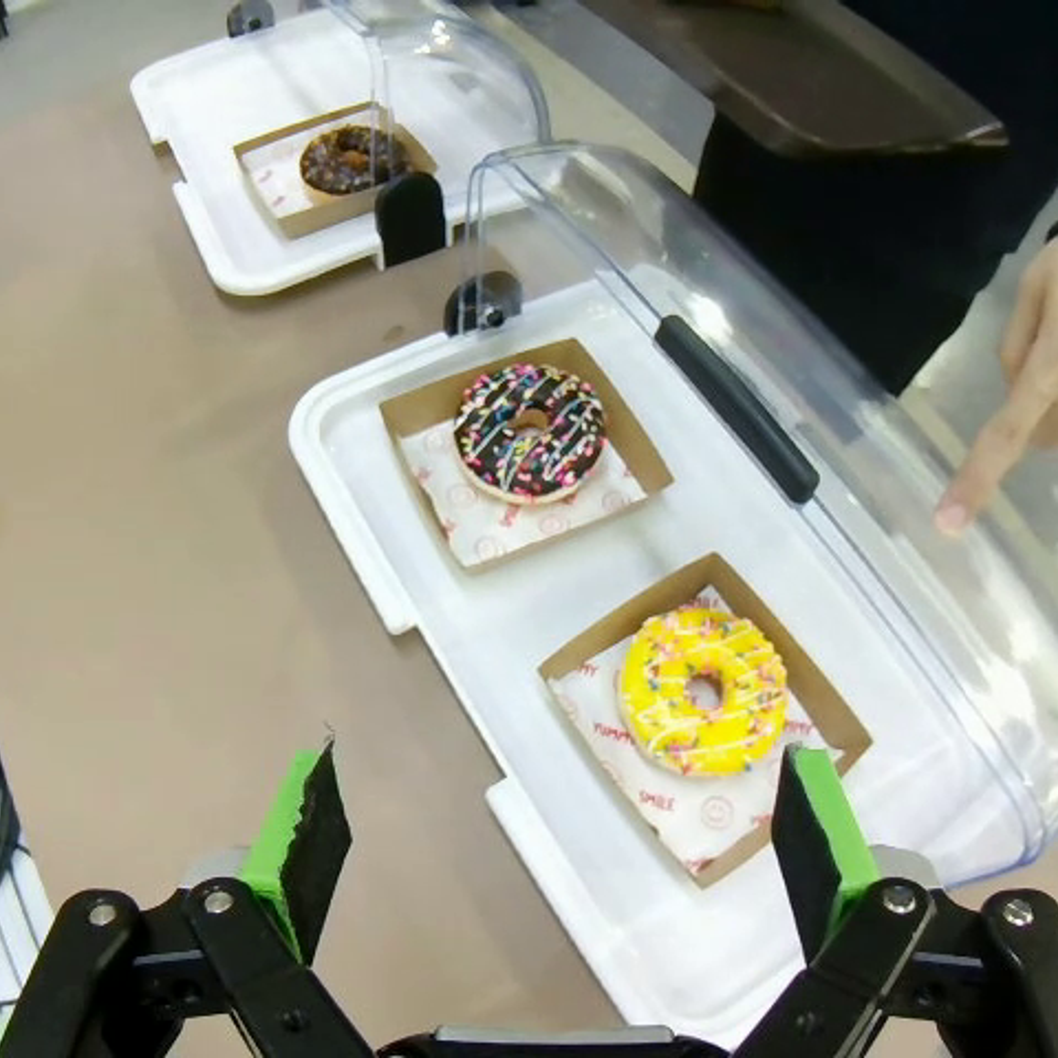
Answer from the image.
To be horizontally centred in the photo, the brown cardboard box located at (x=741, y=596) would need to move left.
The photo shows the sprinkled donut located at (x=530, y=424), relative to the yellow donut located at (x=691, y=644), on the left.
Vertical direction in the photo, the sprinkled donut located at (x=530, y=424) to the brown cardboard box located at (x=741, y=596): down.
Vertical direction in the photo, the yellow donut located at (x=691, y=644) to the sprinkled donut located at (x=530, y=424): up.
